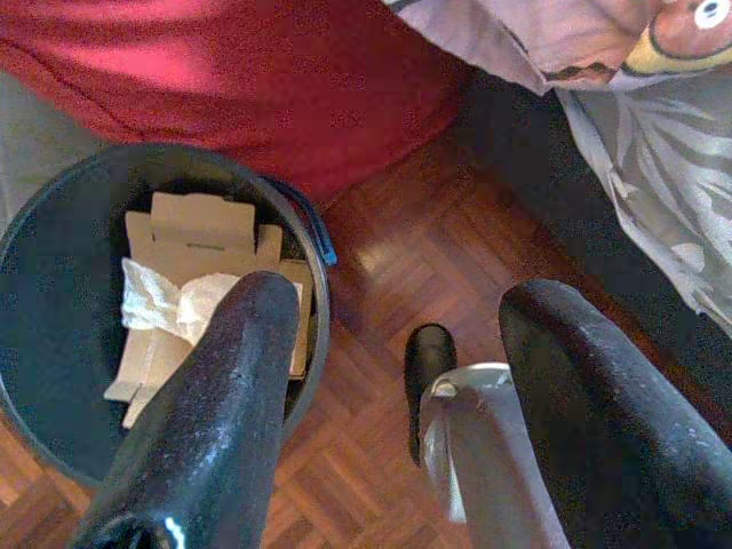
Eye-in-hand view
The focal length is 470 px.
Let me know whether pixel (674, 126) is farther from the camera than 60 centimeters. Reply YES or NO. Answer: NO
Now determine: pixel (334, 419) or pixel (714, 21), which is farther from the camera? Answer: pixel (334, 419)
distance from camera to pixel (292, 225)? Answer: 38.8 centimeters from the camera.
Estimate the distance from the camera to pixel (646, 253). Answer: Close to 44.8 centimeters.
